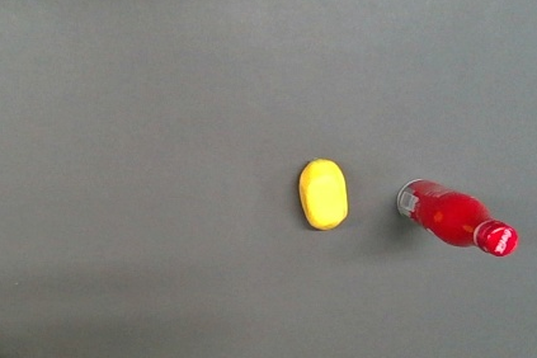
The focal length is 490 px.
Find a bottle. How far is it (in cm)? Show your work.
Location: (447, 212)
Endpoints: (448, 243), (466, 196)
Size in the image = √((466 − 448)² + (243 − 196)²) = 50 px
Physical size ≈ 5.0 cm
Distance from the camera = focal length × physical size ÷ size in the image = 490 × 5.0 ÷ 50 = 49.0 cm
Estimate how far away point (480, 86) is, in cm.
55.3
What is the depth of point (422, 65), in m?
0.550
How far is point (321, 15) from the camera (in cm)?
54.1
